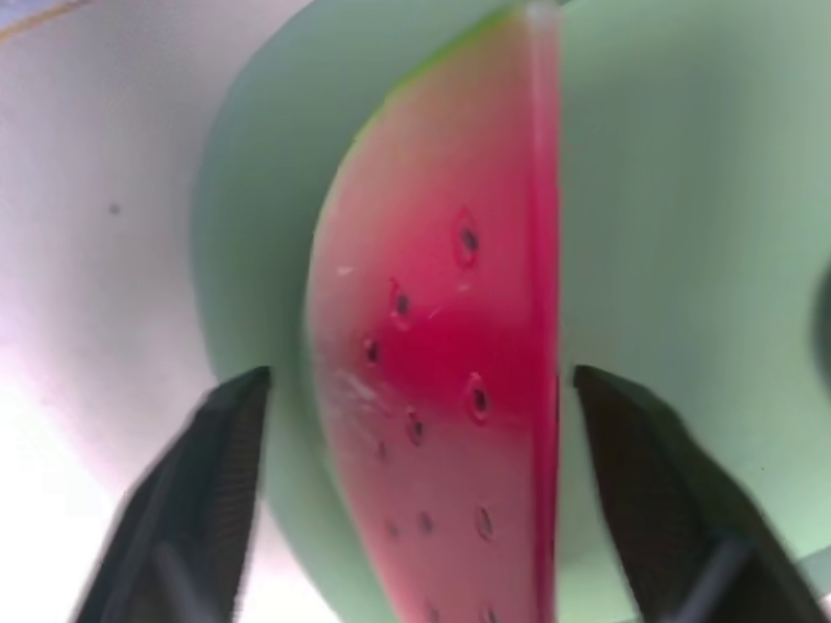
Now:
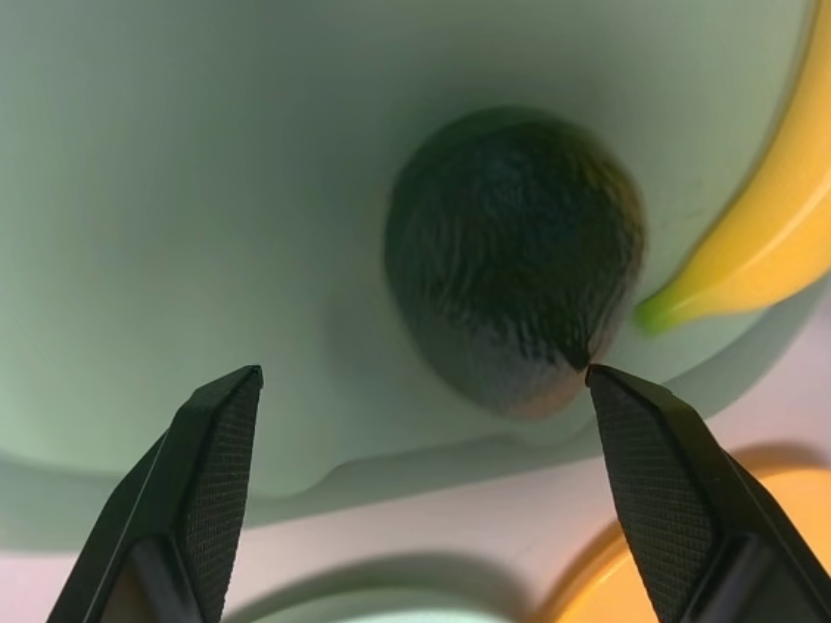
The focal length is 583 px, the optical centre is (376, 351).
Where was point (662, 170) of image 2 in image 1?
out of view
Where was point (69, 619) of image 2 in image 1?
on the gripper
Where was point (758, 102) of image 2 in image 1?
out of view
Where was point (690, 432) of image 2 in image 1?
on the gripper
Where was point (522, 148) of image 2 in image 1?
out of view
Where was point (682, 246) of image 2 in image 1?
out of view
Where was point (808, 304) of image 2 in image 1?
out of view
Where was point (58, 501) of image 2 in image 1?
out of view
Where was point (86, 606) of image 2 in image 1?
on the gripper
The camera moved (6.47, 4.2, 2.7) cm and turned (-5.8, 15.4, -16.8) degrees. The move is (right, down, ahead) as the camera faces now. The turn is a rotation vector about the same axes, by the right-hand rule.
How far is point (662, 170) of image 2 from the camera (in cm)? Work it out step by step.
Match in image 1: out of view, so can't triangulate
Depth ≈ 17.5 cm
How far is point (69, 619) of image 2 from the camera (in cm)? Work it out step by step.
Match in image 1: it moves with the camera, so can't triangulate
Depth ≈ 7.0 cm
